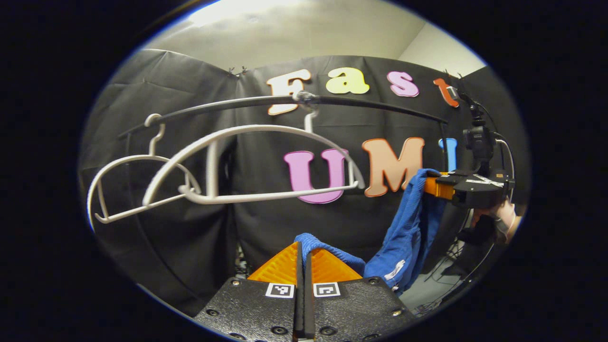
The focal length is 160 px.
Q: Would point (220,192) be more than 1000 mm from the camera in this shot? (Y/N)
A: N
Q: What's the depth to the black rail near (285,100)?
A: Around 203 mm
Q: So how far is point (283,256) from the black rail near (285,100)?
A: Around 223 mm
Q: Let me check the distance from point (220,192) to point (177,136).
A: Around 402 mm
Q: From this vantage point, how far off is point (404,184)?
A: Around 602 mm
